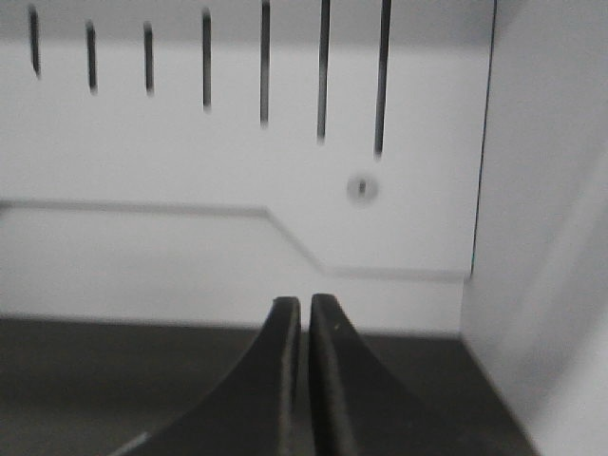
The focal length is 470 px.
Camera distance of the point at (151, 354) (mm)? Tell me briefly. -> Seen from the camera, the point at (151, 354) lies at a depth of 795 mm.
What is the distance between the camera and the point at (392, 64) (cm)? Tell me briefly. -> Measured from the camera, the point at (392, 64) is 78.2 cm away.
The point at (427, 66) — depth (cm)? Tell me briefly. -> From the viewpoint of this photo, the point at (427, 66) is 78.0 cm away.
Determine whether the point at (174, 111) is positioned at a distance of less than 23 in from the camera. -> no
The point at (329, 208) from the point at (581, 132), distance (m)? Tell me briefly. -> From the point at (329, 208) to the point at (581, 132) it is 0.418 m.
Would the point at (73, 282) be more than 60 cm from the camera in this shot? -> yes
